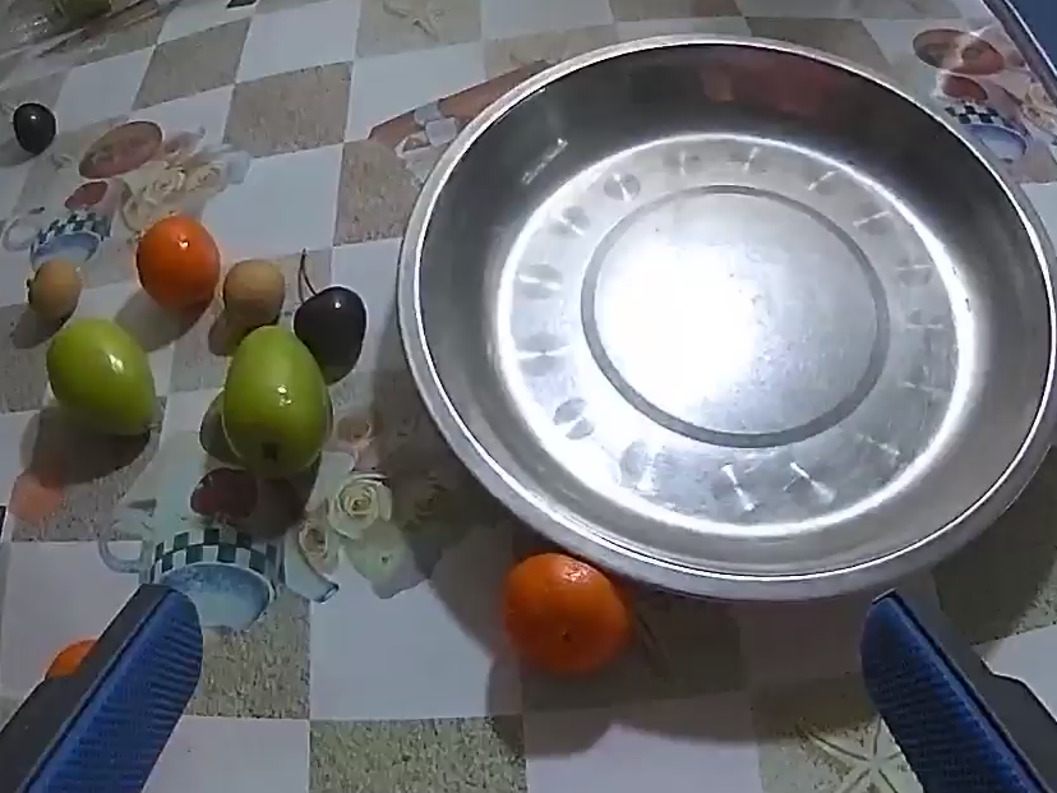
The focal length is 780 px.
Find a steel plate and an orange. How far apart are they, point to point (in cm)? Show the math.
Steel plate: pixel (732, 317), depth ≈ 27.6 cm
Orange: pixel (562, 611), depth ≈ 19.9 cm
Gap across the image ≈ 10.5 cm
Depth gap = 27.6 − 19.9 = 7.7 cm
Straight-line distance = √(gap across the image² + depth gap²) = √(10.5² + 7.7²) = 13.0 cm
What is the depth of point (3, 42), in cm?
46.1
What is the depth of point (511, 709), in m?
0.216
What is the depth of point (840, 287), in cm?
27.7
